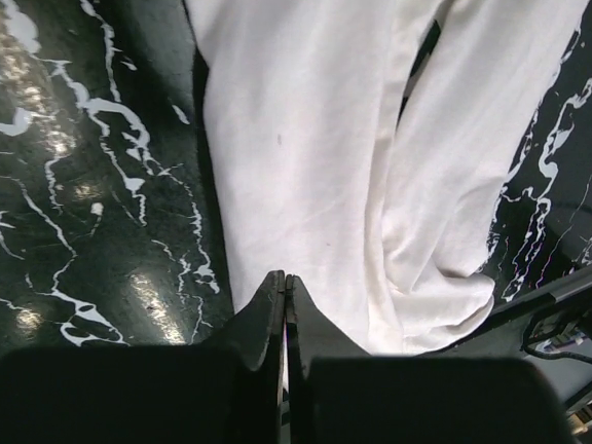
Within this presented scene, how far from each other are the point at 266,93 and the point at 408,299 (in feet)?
0.657

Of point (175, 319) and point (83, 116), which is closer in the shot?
point (83, 116)

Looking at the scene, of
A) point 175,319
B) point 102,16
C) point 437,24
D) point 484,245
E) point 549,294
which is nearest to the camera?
point 102,16

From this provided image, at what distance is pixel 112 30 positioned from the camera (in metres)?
0.146

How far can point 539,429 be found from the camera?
3.7 cm

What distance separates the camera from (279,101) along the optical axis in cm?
16.2

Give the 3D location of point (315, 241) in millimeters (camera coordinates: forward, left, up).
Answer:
(209, -10, -10)

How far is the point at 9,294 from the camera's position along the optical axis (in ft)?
0.635

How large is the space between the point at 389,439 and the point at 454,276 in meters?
0.292

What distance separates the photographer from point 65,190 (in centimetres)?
17.4

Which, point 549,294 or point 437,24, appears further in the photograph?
point 549,294

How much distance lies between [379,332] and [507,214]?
0.466 ft

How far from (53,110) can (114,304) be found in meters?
0.113

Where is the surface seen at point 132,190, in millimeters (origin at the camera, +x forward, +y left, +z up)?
(186, 77, 15)

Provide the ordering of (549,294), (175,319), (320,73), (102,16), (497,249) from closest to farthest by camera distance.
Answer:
(102,16), (320,73), (175,319), (497,249), (549,294)

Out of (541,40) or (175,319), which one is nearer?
(541,40)

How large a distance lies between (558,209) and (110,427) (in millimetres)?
396

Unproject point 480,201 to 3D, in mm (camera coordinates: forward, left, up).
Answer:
(273, -126, 14)

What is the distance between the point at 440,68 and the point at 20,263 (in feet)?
0.721

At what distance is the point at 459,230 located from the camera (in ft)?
0.911

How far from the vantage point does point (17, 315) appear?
202mm

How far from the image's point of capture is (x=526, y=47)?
198mm

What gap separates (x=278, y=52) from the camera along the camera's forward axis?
151 mm
